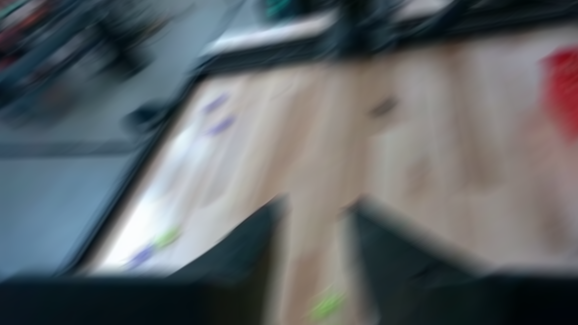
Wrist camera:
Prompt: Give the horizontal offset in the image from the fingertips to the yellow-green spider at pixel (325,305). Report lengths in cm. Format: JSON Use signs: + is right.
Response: {"right_cm": 2.5}

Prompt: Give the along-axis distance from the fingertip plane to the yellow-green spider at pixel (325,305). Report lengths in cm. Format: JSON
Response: {"answer_cm": 13.6}

